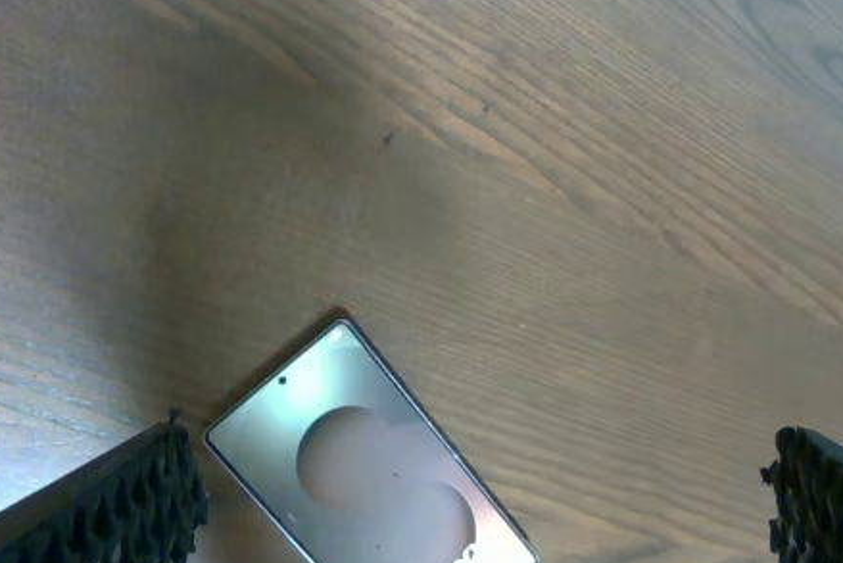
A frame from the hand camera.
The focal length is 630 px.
Are the gripper fingertips closer than 10 cm to the phone?

no

